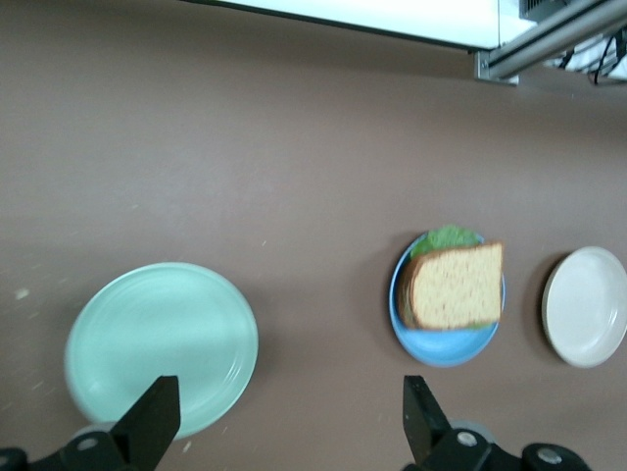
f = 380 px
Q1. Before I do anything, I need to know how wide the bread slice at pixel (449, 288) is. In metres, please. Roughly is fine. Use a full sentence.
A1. In reality, the bread slice at pixel (449, 288) is 0.14 metres wide.

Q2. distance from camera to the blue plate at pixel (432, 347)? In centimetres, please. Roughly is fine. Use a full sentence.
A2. The depth of the blue plate at pixel (432, 347) is 55 centimetres.

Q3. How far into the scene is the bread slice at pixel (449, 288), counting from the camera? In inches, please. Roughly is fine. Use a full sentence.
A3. The distance from the camera to the bread slice at pixel (449, 288) is 20 inches.

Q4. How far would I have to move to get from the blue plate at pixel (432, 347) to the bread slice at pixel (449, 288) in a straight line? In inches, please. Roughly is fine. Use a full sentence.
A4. In the real scene, the blue plate at pixel (432, 347) and the bread slice at pixel (449, 288) are separated by 4 inches, point to point.

